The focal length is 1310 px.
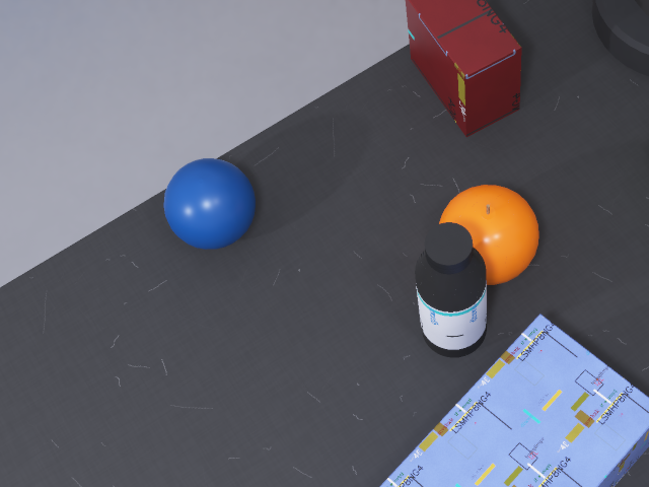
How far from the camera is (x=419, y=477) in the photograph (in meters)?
0.822

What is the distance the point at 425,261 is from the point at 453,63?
175 millimetres

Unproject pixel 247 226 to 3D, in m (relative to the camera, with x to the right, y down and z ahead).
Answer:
(-0.056, -0.012, 0.956)

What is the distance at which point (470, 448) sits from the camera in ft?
2.711

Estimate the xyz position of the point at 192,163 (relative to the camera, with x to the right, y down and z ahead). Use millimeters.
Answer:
(-95, -57, 950)

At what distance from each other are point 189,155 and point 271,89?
15.4 cm

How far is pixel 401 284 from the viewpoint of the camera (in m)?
0.953

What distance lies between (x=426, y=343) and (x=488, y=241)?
3.54 inches

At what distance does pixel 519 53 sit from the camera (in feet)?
3.084

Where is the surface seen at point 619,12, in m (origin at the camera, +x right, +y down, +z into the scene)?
(0.224, -0.176, 0.996)

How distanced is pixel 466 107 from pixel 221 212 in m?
0.197

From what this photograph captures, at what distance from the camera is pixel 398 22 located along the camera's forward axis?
6.279 feet

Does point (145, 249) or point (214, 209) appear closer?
point (214, 209)

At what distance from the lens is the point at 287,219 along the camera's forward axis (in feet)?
3.240

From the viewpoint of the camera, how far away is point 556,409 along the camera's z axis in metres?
0.831

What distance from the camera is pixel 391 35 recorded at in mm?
1905

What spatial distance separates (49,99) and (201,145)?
247 millimetres

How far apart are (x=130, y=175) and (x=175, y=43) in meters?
0.227

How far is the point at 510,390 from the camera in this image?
33.10 inches
